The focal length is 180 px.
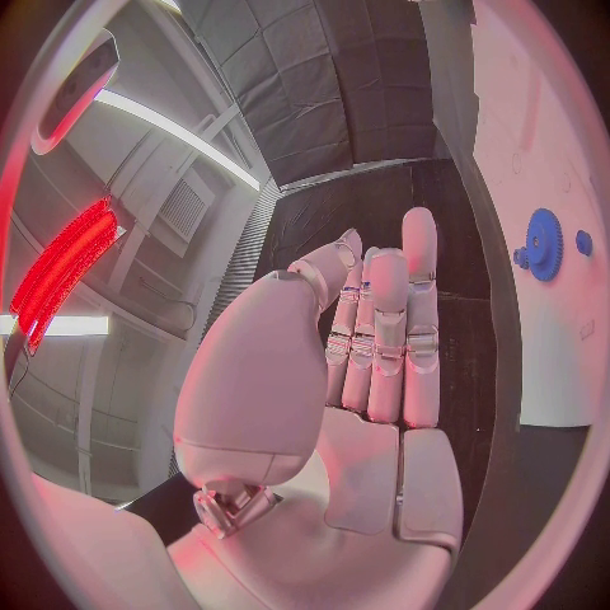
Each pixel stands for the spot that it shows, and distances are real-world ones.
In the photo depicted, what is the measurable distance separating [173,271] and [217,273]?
0.511 metres

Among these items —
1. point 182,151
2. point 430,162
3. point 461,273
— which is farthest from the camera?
point 182,151

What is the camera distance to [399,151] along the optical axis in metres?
0.811

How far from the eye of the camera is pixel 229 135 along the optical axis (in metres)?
1.915

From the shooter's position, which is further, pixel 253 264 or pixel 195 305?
pixel 195 305

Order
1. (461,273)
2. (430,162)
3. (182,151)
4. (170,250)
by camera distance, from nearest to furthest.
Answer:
(461,273) < (430,162) < (182,151) < (170,250)

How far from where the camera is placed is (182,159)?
3.772ft

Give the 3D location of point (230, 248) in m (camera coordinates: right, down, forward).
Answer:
(-0.859, -0.522, 1.780)

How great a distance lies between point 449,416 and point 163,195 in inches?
88.72

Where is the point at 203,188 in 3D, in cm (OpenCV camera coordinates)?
(-122.2, -111.6, 164.6)

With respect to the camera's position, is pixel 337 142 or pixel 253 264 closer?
pixel 337 142

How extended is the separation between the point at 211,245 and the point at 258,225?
0.723 metres

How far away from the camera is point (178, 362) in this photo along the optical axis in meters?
1.443

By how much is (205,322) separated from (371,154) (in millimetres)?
1808

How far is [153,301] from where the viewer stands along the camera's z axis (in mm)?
1326

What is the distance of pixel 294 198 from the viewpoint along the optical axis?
1282 mm

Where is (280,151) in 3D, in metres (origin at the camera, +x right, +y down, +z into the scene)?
(-0.186, -0.844, 0.990)

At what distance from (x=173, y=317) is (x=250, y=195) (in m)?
1.443

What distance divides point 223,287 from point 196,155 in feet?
3.577

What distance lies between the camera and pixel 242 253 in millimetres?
1481

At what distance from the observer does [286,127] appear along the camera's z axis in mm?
846

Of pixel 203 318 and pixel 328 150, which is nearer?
pixel 328 150

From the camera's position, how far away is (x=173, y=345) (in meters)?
1.415
